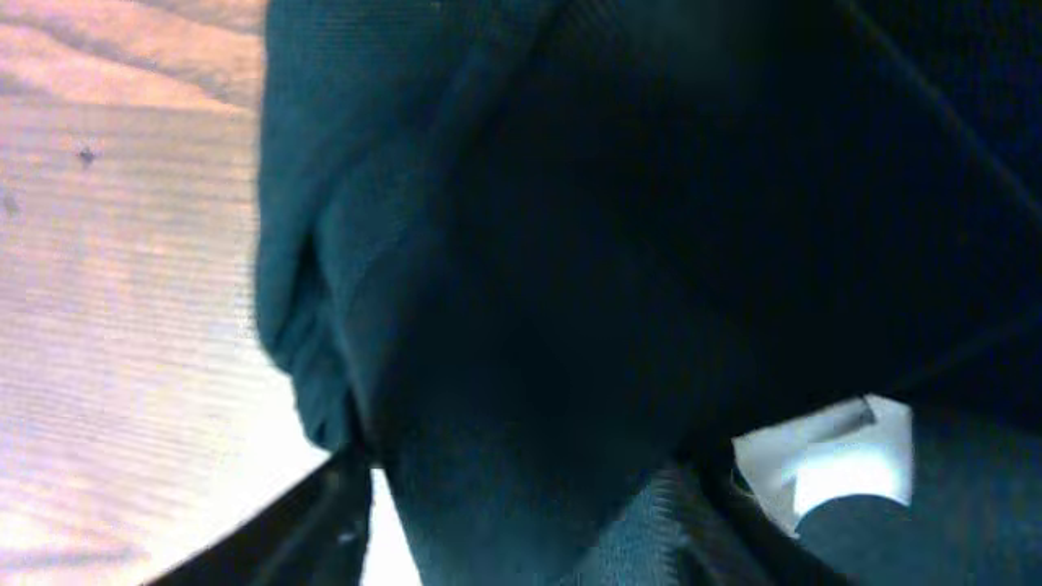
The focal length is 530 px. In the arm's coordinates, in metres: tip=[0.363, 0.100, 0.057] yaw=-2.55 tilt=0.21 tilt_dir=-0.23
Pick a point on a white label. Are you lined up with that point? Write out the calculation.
White label: pixel (831, 464)
Where the gripper would land: (548, 352)
Gap right in the picture: about 0.073 m
Gap up in the picture: about -0.018 m
Picture right, in the arm's axes = (cos(yaw), sin(yaw)) = (cos(-2.55), sin(-2.55)) = (-0.830, -0.558)
Picture up, in the arm's axes = (-sin(yaw), cos(yaw)) = (0.558, -0.830)
Move = gap right * picture right + gap up * picture up = 0.073 * (-0.830, -0.558) + (-0.018) * (0.558, -0.830) = (-0.071, -0.026) m
Target = tip + move = (0.363, 0.100) + (-0.071, -0.026) = (0.292, 0.074) m
Distance to move = sqrt((-0.071)^2 + (-0.026)^2) = 0.076 m
Lined up (within 0.02 m)? 0.076 >= 0.02, so no
